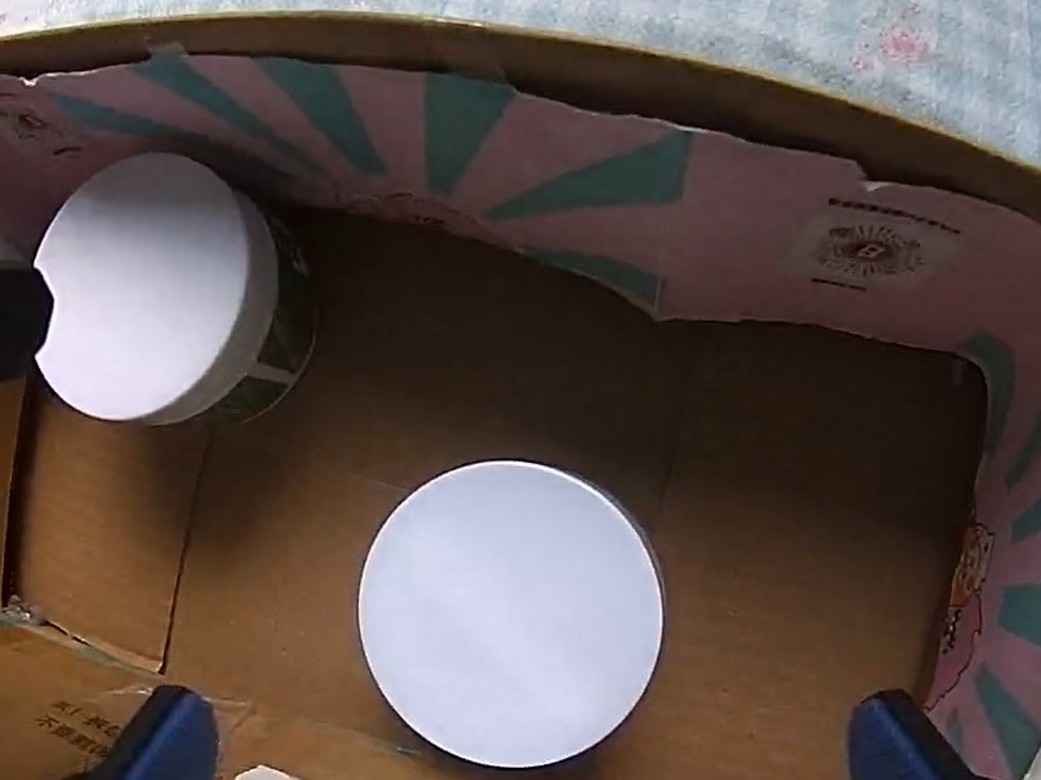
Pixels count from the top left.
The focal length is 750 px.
Is the green-labelled jar near column 152, row 306 most distant from the left or right edge of the photo?
right

Going sideways from the left border of the picture to the pale green jar near column 513, row 612, would the path cross the green-labelled jar near column 152, row 306's horizontal position?
yes

